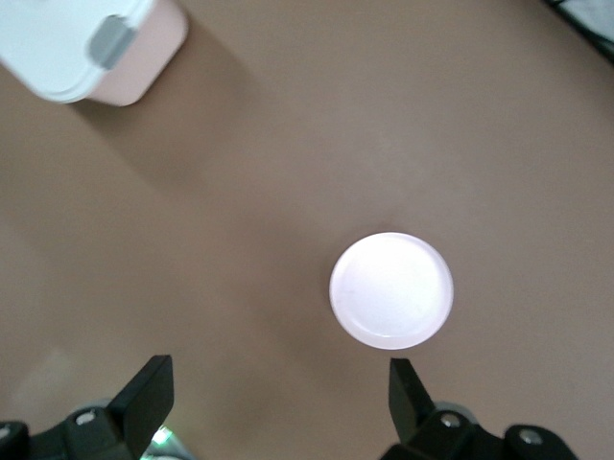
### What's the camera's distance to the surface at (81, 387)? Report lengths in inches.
27.3 inches

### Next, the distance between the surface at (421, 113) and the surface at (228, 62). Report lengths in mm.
321 millimeters

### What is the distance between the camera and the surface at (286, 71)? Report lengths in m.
0.592 meters

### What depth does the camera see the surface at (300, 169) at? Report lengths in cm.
60.0 centimeters

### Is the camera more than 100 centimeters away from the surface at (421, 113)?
no

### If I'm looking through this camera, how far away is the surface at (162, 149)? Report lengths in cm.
63.5 centimeters

